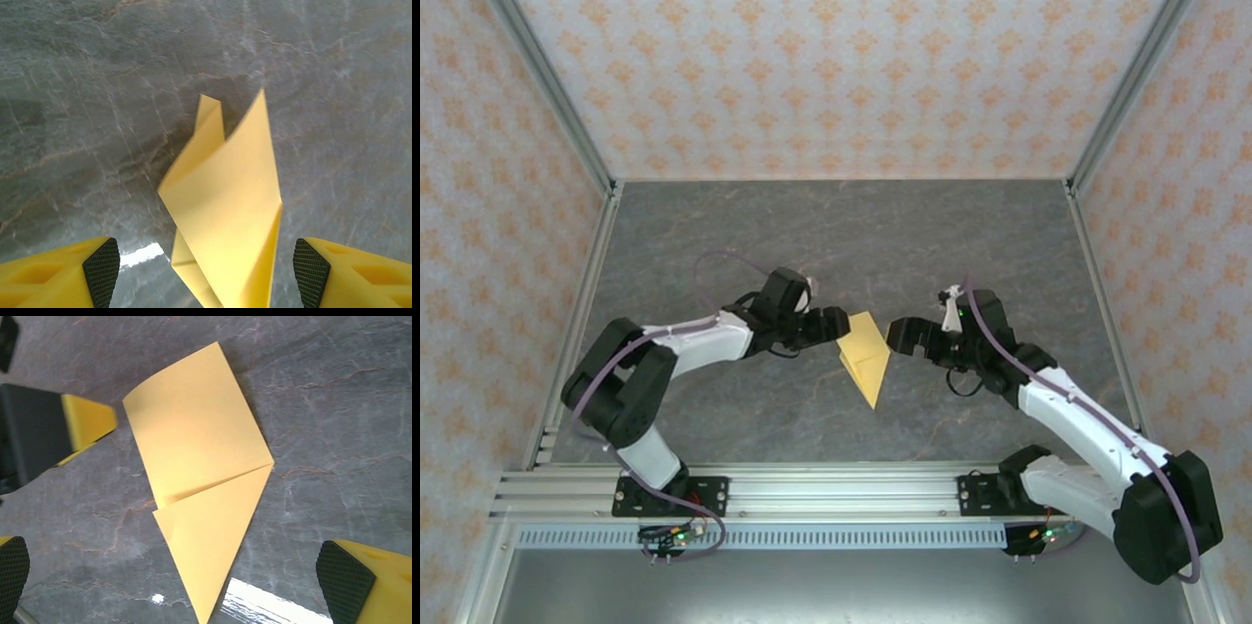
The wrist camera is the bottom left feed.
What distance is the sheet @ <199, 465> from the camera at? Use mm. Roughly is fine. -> Around 235 mm.
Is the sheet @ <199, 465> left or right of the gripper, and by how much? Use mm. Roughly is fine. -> That's 21 mm right.
